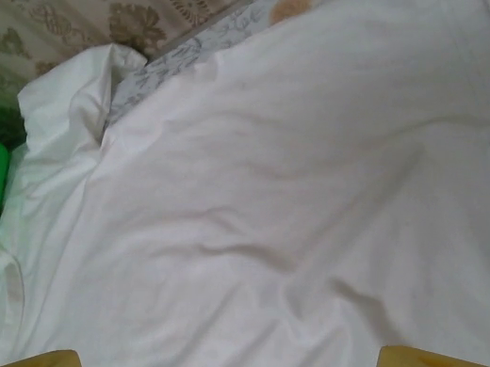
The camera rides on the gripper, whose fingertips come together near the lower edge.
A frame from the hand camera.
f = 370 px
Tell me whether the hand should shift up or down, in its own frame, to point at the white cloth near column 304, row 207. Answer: down
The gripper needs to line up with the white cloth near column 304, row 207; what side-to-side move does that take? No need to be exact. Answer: right 6 centimeters
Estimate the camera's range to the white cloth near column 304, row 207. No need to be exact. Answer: 26 centimeters
